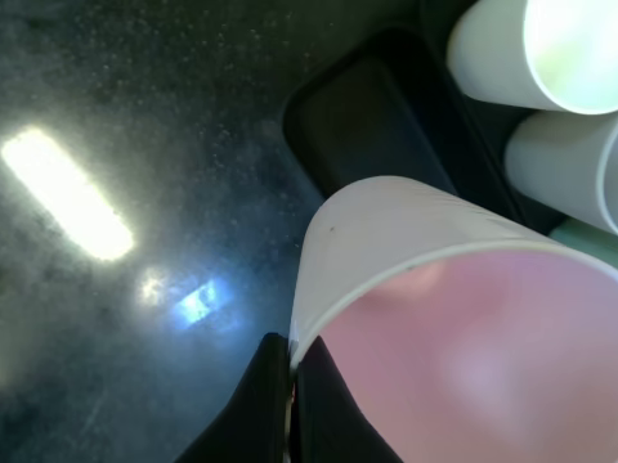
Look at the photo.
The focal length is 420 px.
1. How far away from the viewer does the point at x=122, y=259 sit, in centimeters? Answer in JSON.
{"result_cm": 24.6}
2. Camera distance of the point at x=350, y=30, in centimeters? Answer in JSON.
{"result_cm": 24.9}
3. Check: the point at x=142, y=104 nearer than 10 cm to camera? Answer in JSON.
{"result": false}
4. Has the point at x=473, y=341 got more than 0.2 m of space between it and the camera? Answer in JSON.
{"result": false}
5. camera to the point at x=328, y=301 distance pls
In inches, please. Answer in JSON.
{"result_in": 3.4}
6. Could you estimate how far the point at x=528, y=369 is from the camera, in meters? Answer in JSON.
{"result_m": 0.124}
